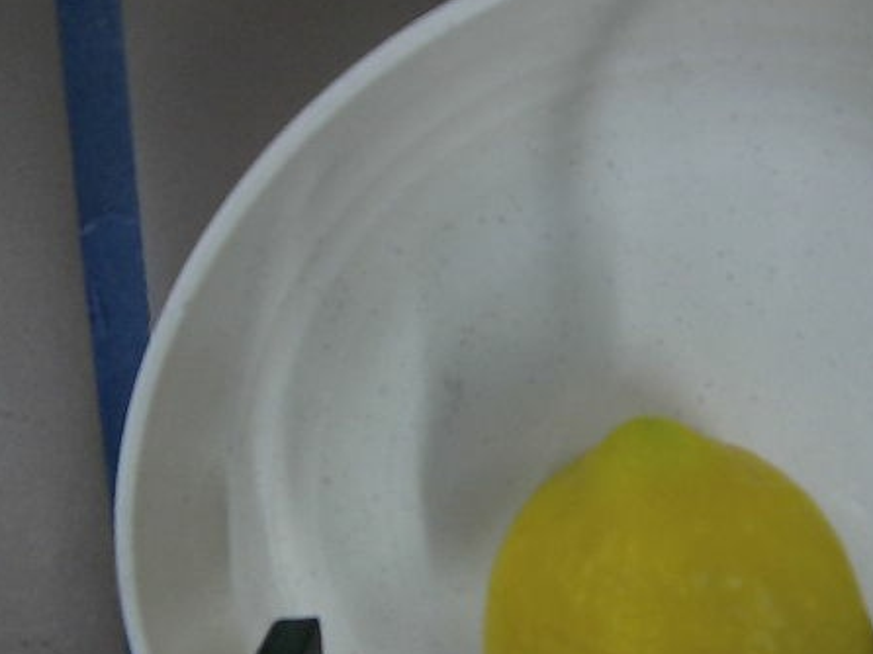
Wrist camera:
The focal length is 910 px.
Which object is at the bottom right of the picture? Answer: It is a lemon.
Compute the x-y correction (gripper frame, no approach) needed to point the gripper at the lemon at (680,619). A rough figure will do. Answer: Right by 1 centimetre, then up by 2 centimetres
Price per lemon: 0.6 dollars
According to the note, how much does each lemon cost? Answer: 0.6 dollars
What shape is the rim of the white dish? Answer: The rim of the white dish is curved, like part of a circle.
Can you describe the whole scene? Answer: A yellow lemon sits in a white, round dish on a grayish-brown surface. A strip of blue tape runs along the left side, and a small dark object pokes in at the bottom edge.
